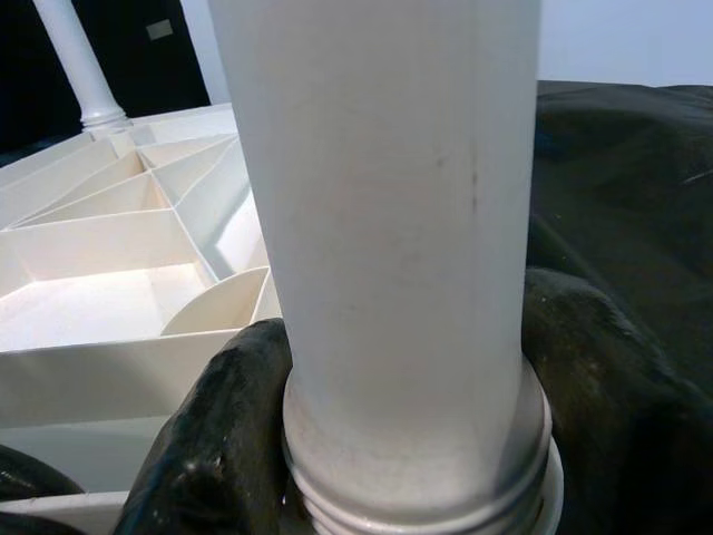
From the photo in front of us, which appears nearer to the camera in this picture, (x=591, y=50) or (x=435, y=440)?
(x=435, y=440)

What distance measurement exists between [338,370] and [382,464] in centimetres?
1.5

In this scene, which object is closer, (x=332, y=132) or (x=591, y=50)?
(x=332, y=132)

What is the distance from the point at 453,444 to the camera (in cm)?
6.2

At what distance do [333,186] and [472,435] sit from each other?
39 millimetres

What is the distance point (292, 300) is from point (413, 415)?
2.3cm

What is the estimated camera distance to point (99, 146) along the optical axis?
0.458 meters

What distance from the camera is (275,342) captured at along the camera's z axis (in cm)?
7.3

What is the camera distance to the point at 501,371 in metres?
0.062

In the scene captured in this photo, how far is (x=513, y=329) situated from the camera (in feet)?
0.201

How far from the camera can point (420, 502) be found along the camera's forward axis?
6.2cm

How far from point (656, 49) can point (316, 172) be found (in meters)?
0.532

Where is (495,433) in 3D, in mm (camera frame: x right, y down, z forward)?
(19, 24, 63)

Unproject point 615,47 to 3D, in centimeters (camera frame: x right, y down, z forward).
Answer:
(26.2, -21.8, 45.6)

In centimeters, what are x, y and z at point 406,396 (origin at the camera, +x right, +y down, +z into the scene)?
(0.6, 1.8, 6.0)

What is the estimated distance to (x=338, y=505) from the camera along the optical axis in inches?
2.46

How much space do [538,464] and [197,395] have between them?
0.050 metres

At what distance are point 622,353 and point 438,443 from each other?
0.027m

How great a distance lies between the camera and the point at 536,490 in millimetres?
65

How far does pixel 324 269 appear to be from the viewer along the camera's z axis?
0.057 meters

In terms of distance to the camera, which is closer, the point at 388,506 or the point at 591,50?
the point at 388,506
